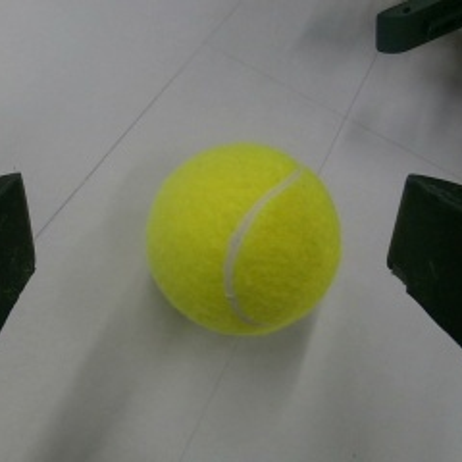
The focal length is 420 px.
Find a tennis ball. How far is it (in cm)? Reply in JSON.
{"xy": [243, 231], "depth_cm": 11.9}
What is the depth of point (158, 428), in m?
0.147
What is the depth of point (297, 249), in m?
0.120
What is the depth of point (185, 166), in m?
0.139
